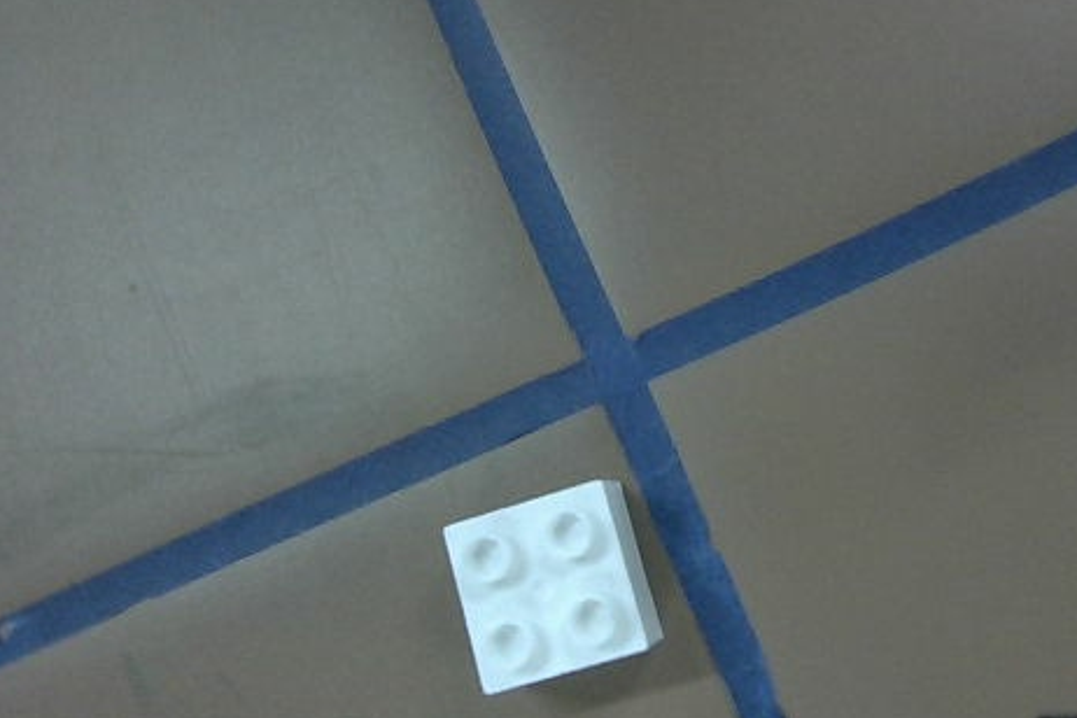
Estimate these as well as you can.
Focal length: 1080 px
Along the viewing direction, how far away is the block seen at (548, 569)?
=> 20 centimetres.
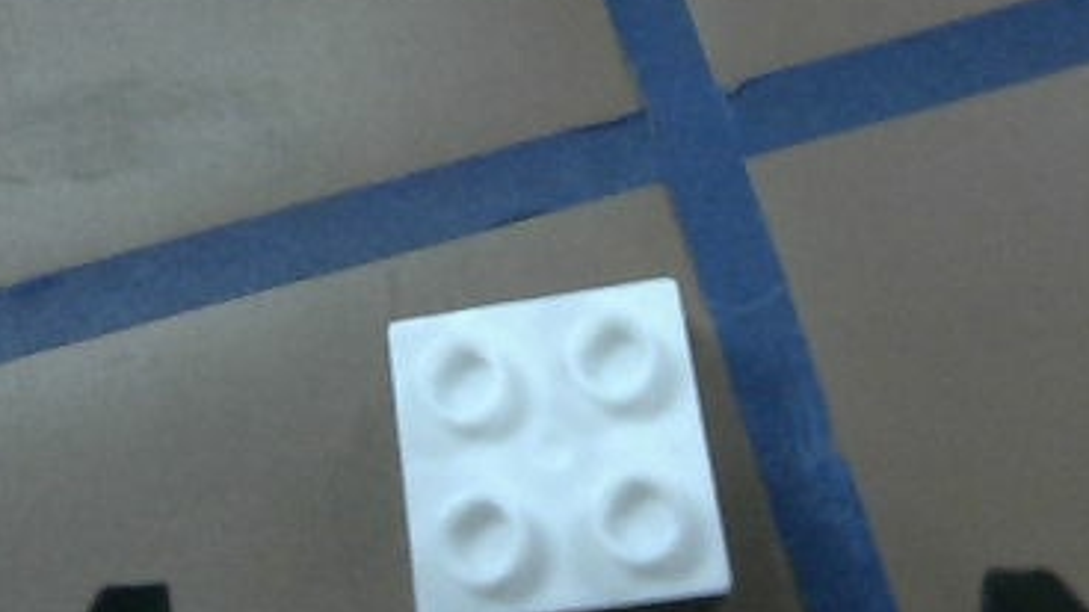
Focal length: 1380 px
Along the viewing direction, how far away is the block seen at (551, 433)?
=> 14 centimetres.
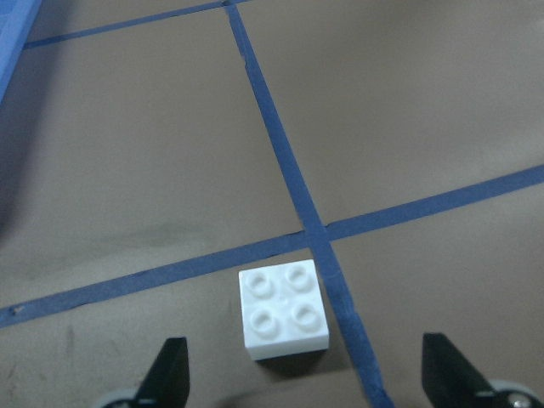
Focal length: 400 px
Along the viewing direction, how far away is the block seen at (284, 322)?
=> 15 centimetres.
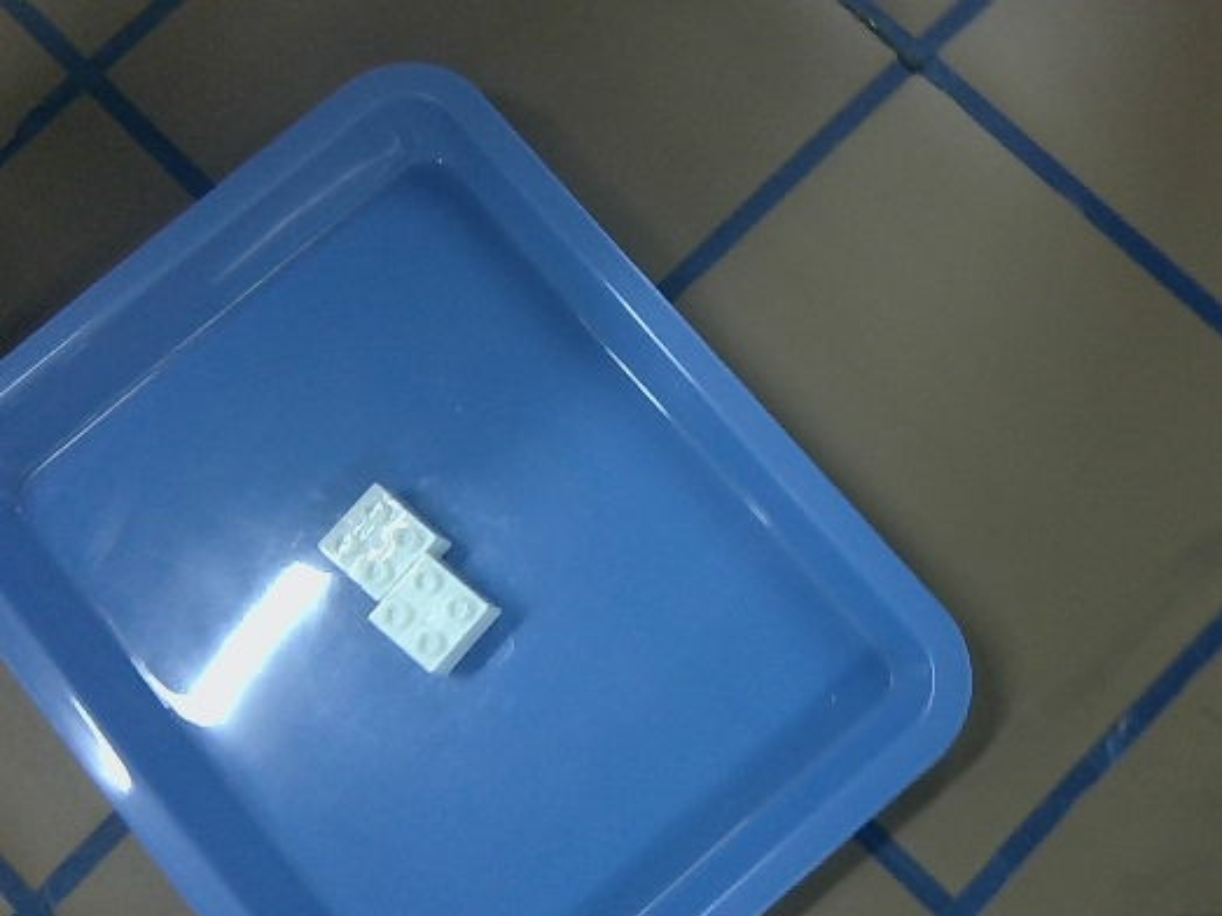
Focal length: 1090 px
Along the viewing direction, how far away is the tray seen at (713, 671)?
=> 41 centimetres.
